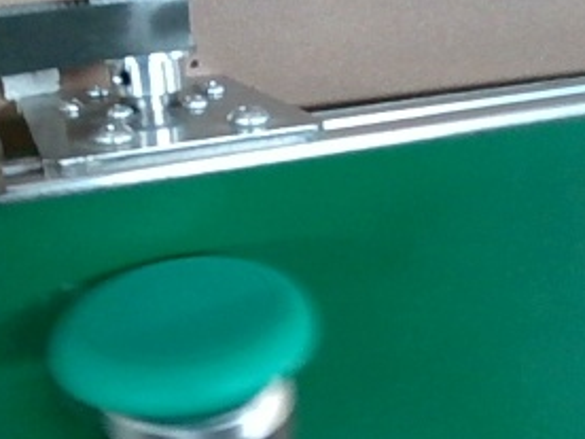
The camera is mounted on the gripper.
Operator: Estimate the camera's range to the green-capped button.
A: 3.6cm
B: 6.9cm
C: 13.0cm
Robot: C
Operator: What's the span of the green-capped button along its longest direction?
A: 2.3cm
B: 1.2cm
C: 4.4cm
D: 0.7cm
Robot: C
